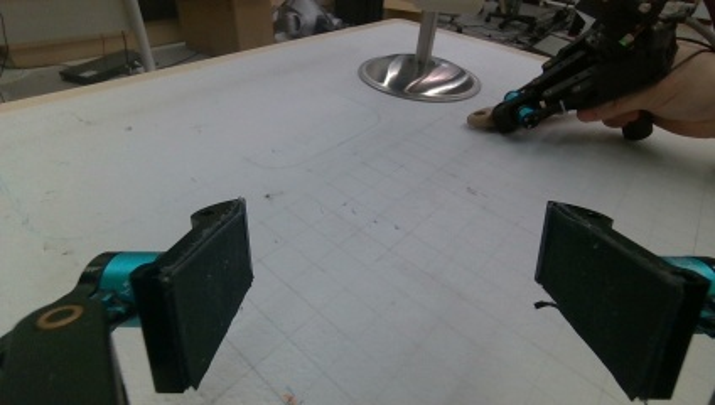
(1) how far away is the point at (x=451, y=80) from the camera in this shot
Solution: ~42.9 cm
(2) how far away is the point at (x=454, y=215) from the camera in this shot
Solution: ~24.7 cm
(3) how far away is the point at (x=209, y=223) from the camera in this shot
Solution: ~8.3 cm
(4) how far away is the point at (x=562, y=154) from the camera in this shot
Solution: ~32.4 cm
